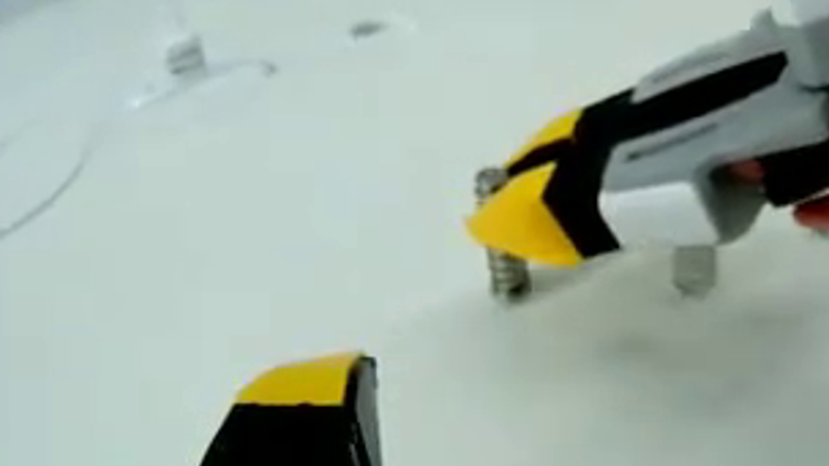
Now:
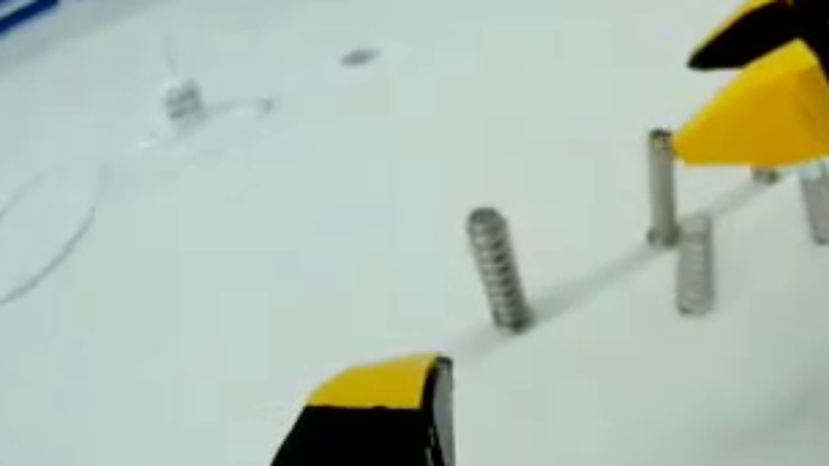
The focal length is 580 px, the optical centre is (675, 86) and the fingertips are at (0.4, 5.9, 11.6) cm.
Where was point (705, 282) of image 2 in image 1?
[704, 265]
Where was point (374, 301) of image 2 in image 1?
[367, 263]
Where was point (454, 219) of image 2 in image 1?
[459, 179]
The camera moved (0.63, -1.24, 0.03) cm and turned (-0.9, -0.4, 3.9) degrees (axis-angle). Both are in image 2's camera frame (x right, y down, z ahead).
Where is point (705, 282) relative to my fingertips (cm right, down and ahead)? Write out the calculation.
In image 1: (704, 265)
Lens distortion: too large to triangulate
Depth by eye ≈ 23.9 cm
Right of the camera ≈ 1.3 cm
Down from the camera ≈ 8.4 cm
From the fingertips = (right, down, depth) − fingertips = (1.3, 8.4, 23.9) − (0.4, 5.9, 11.6) = (0.9, 2.5, 12.3) cm
Would the fingertips close on that exact spot? no
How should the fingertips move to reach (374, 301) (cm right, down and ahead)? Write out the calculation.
In image 1: (367, 263)
Lens distortion: too large to triangulate
Depth by eye ≈ 22.4 cm
Right of the camera ≈ -13.6 cm
Down from the camera ≈ 9.7 cm
From the fingertips = (right, down, depth) − fingertips = (-13.6, 9.7, 22.4) − (0.4, 5.9, 11.6) = (-14.0, 3.8, 10.8) cm
Would the fingertips close on that exact spot? no
